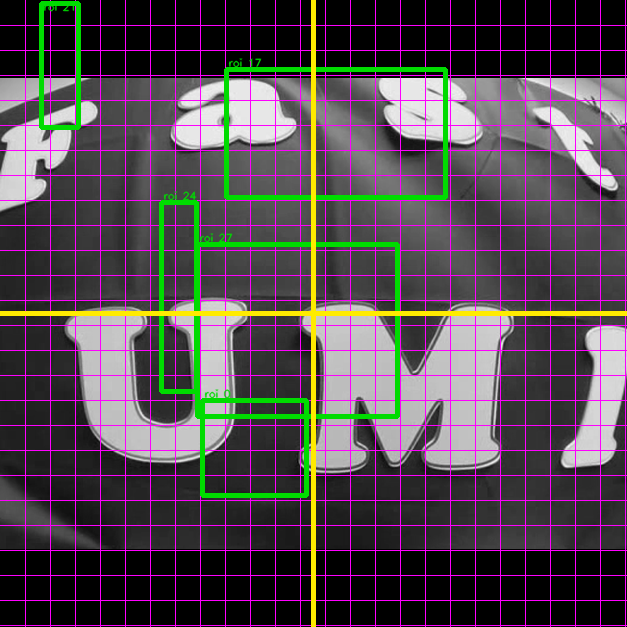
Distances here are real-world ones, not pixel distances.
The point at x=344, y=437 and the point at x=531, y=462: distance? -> roughly 15.1 in
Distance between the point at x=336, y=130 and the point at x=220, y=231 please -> approx 12.5 in
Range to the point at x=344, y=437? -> The camera is 23.5 in from the point at x=344, y=437.
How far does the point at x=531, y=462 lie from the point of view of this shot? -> It's 23.7 in away.
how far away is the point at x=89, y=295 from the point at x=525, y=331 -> Roughly 30.9 in in a straight line.
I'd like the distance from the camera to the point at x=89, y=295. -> Depth: 24.3 in.
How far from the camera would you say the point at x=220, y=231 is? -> It's about 25.1 in away.
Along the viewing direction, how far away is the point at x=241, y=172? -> Looks like 25.6 in.
